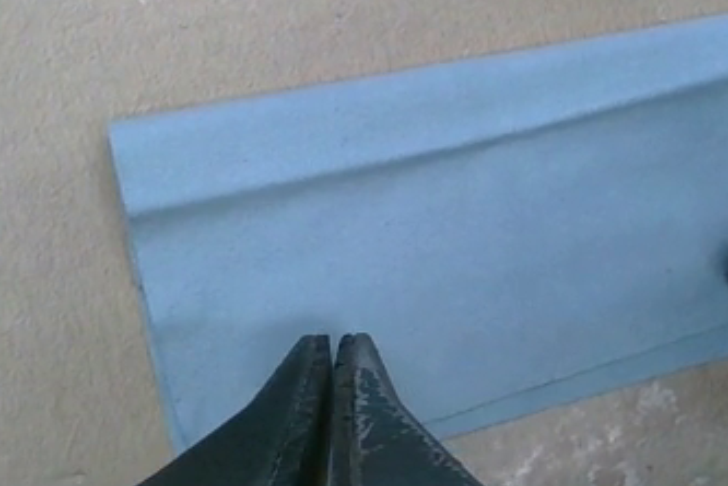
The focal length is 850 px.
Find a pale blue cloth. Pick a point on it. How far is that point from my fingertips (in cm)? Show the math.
Where the fingertips would meet: at (333, 354), depth: about 14.8 cm
Pale blue cloth: at (527, 215), depth: about 16.7 cm
Forward = object depth - fingertip depth = 16.7 - 14.8 = 1.9 cm
Right of the fingertips: about 3.7 cm
Down from the fingertips: about -2.4 cm
Distance = sqrt(forward^2 + right^2 + down^2) = sqrt(1.9^2 + 3.7^2 + (-2.4)^2) = 4.8 cm
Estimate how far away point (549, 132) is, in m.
0.171
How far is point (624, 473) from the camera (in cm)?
16.7
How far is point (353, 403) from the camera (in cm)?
10.7
